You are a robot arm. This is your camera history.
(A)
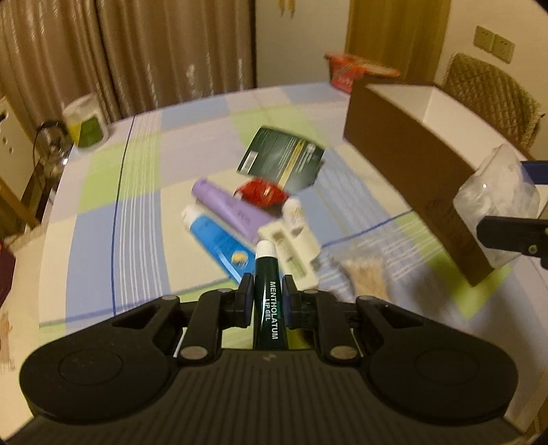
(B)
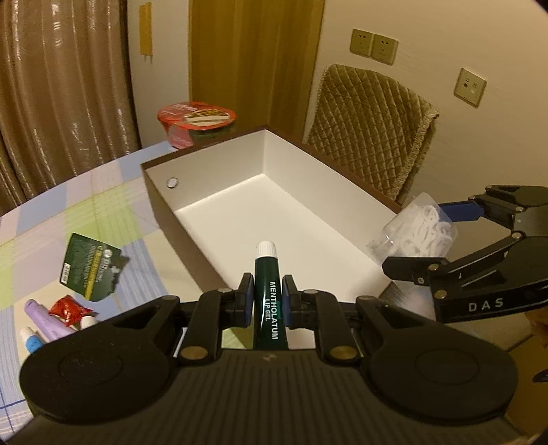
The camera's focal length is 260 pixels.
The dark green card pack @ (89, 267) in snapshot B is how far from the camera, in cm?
Around 31.7 cm
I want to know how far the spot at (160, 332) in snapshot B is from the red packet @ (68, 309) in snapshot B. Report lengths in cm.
Around 31.7 cm
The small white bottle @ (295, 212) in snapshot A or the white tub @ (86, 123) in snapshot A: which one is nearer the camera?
The small white bottle
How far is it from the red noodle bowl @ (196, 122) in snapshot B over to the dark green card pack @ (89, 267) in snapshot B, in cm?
Around 36.5 cm
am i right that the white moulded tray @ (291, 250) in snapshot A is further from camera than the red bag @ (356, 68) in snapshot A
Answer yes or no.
No
